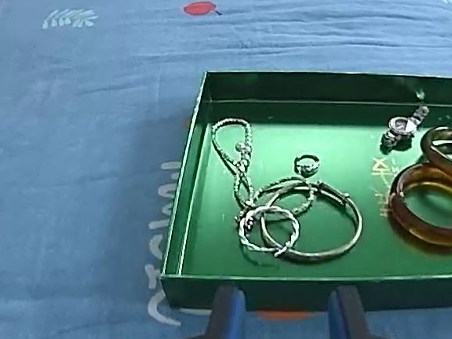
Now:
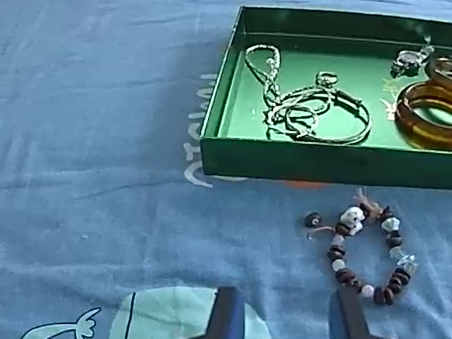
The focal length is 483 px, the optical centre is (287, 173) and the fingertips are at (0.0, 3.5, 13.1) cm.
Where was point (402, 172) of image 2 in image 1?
[398, 292]
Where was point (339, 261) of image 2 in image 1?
out of view
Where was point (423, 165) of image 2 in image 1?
[422, 284]
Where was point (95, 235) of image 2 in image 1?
out of view
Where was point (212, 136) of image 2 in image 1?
[176, 256]
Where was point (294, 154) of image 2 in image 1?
[273, 281]
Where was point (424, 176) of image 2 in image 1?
[423, 296]
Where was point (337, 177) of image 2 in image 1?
[322, 306]
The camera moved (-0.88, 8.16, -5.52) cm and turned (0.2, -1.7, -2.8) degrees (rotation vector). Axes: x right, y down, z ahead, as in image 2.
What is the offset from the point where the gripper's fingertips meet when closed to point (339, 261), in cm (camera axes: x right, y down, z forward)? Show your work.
In image 1: out of view, so can't triangulate
Depth by eye ≈ 29.6 cm
Right of the camera = (x - centre x) * depth / focal length = (339 - 287) * 29.6 / 483 = 3.2 cm
Down from the camera = (y - centre y) * depth / focal length = (261 - 173) * 29.6 / 483 = 5.4 cm
Offset = (right, down, depth) - fingertips = (3.2, 5.4, 29.6) - (0.0, 3.5, 13.1) = (3.2, 1.9, 16.5) cm
Between the fingers? no
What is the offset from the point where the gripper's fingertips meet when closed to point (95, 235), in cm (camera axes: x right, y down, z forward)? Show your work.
In image 1: out of view, so can't triangulate
Depth by eye ≈ 30.5 cm
Right of the camera ≈ -12.9 cm
Down from the camera ≈ 4.1 cm
Offset = (right, down, depth) - fingertips = (-12.9, 4.1, 30.5) - (0.0, 3.5, 13.1) = (-12.9, 0.6, 17.4) cm
Between the fingers? no
